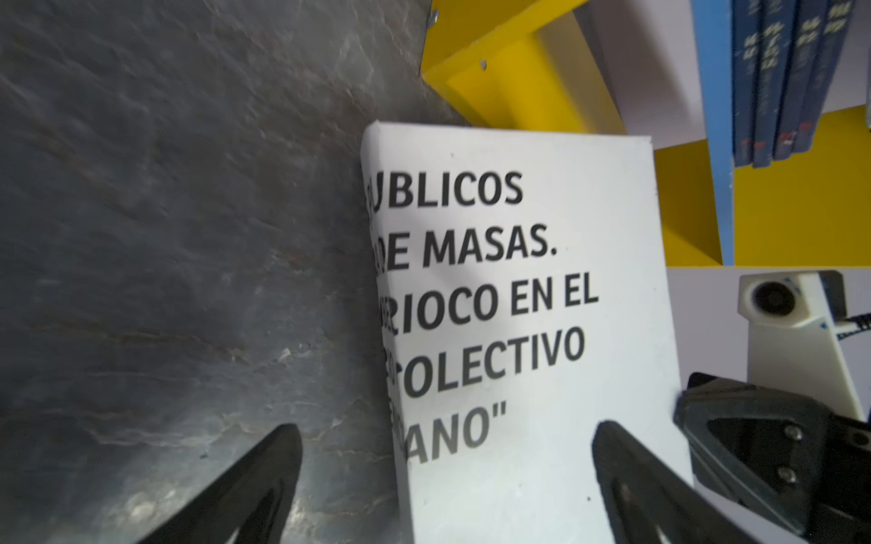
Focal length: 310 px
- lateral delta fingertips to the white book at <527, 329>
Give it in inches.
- 1.7 in right.
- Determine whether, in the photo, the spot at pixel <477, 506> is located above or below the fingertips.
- Below.
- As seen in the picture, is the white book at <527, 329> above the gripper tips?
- Yes.
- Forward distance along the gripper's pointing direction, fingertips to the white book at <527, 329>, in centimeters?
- Around 5.4 cm.
